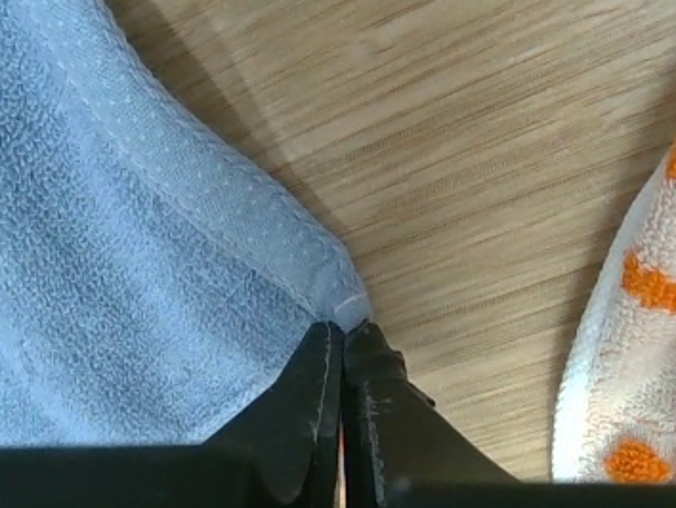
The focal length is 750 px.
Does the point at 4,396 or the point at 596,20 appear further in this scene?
the point at 4,396

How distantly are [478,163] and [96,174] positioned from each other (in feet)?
0.234

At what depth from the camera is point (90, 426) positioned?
0.572ft

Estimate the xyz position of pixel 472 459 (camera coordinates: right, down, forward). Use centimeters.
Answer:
(1.5, 2.3, 8.3)

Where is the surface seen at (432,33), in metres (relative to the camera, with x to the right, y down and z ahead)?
(0.015, -0.035, 0.120)

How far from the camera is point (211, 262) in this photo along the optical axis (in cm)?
14.7

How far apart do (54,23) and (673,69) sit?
4.06 inches

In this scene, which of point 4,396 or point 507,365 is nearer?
point 507,365

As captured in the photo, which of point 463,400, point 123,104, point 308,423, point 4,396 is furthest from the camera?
point 4,396

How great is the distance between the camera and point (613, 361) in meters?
0.133

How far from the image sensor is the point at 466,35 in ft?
0.391

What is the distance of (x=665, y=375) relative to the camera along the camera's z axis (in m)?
0.139

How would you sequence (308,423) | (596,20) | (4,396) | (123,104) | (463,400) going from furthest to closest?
(4,396) > (463,400) > (123,104) > (596,20) > (308,423)

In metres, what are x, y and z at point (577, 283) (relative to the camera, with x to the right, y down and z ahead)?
(0.044, 0.005, 0.137)

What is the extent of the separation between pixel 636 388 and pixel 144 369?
0.102 metres

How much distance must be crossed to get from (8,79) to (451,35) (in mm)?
80

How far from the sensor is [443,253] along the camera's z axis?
0.455 feet

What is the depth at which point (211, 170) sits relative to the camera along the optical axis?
0.137 meters

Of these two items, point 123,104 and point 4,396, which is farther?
point 4,396

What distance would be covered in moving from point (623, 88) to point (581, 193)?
0.019 m

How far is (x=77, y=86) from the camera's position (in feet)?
0.443

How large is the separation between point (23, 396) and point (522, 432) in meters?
0.113

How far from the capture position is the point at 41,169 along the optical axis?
145 millimetres
